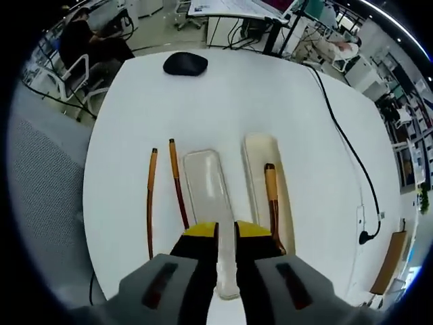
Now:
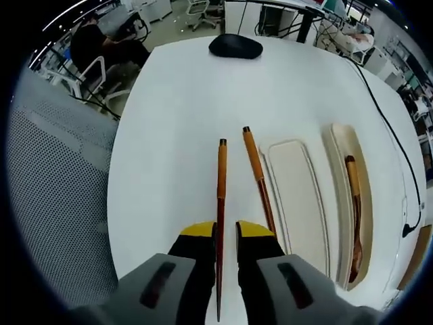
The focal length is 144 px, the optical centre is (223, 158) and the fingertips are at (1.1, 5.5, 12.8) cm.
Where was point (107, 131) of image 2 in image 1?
[83, 134]
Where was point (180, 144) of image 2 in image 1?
[130, 150]
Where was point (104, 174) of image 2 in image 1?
[80, 168]
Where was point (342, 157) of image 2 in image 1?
[252, 165]
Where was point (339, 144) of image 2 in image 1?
[253, 153]
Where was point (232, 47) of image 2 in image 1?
[180, 65]
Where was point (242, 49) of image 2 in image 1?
[189, 67]
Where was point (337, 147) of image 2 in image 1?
[247, 156]
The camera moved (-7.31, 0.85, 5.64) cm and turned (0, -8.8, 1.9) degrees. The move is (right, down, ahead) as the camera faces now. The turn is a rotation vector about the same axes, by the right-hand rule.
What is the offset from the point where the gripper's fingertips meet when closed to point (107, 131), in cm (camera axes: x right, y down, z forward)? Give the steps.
In image 1: (83, 134)
Lens distortion: too large to triangulate
Depth by eye: about 16.7 cm
Right of the camera: about -18.3 cm
Down from the camera: about -4.3 cm
Offset = (right, down, depth) - fingertips = (-18.3, -4.3, 16.7) - (1.1, 5.5, 12.8) = (-19.4, -9.8, 3.9) cm
Between the fingers? no
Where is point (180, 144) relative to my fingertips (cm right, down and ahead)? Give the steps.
In image 1: (130, 150)
Lens distortion: too large to triangulate
Depth by eye: about 16.1 cm
Right of the camera = (x - centre x) * depth / focal length = (180 - 223) * 16.1 / 144 = -4.8 cm
Down from the camera = (y - centre y) * depth / focal length = (144 - 158) * 16.1 / 144 = -1.6 cm
Offset = (right, down, depth) - fingertips = (-4.8, -1.6, 16.1) - (1.1, 5.5, 12.8) = (-5.9, -7.1, 3.3) cm
Between the fingers? no
